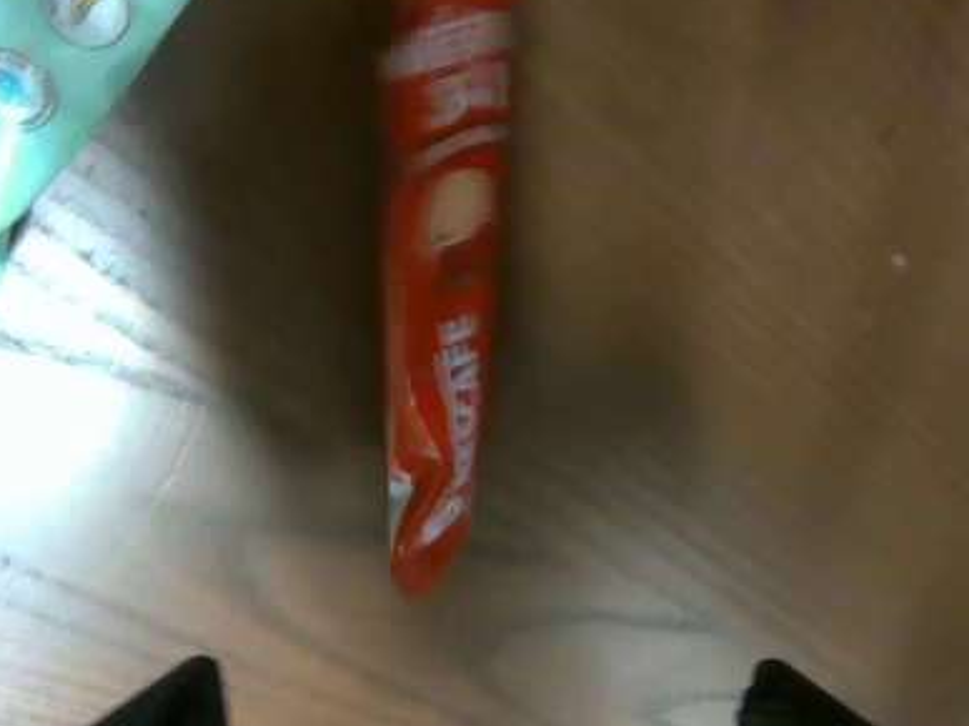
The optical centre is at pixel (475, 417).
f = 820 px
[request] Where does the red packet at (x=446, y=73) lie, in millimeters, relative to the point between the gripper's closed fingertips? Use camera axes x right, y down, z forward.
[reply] -5, -96, 53
